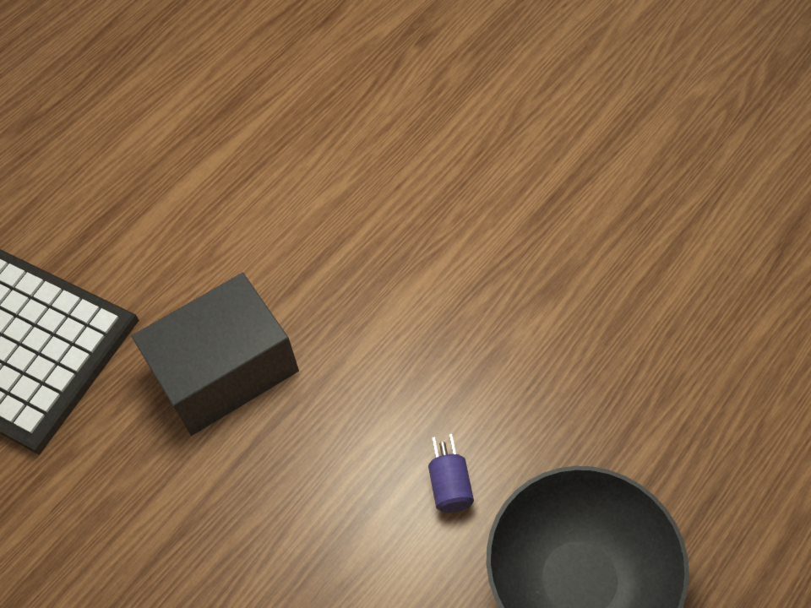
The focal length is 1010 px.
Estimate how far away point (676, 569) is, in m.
0.665
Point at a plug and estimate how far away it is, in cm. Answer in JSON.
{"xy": [450, 480], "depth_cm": 71.2}
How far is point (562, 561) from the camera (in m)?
0.703
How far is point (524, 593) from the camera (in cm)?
68.8
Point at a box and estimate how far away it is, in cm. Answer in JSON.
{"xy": [217, 353], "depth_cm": 73.7}
